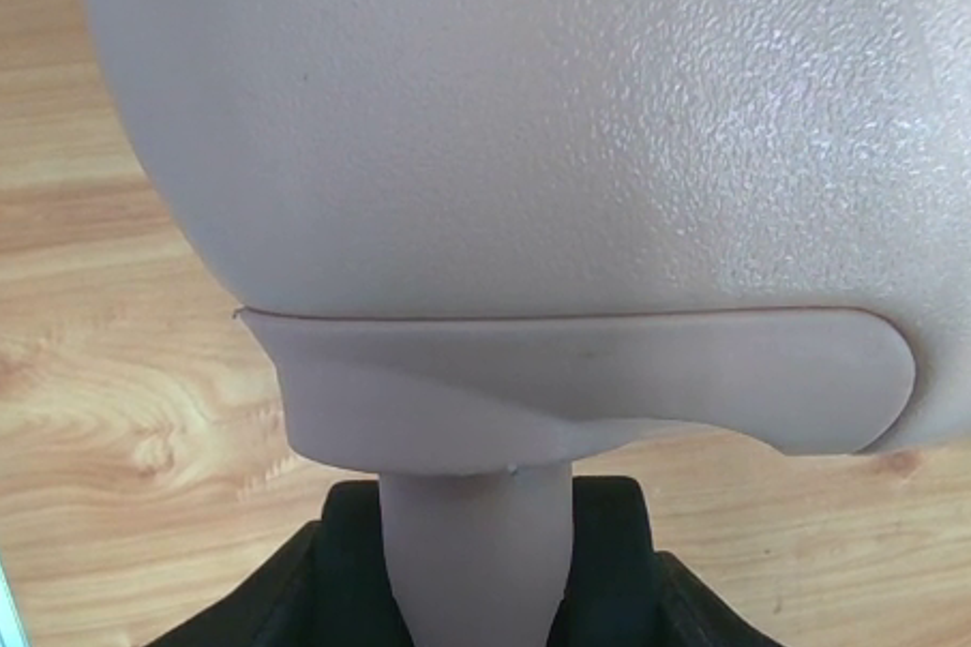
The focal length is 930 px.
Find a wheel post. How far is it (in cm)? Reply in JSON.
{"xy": [474, 558], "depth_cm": 10.5}
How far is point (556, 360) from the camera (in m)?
0.082
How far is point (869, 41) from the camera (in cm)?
6.9
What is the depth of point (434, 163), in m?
0.074
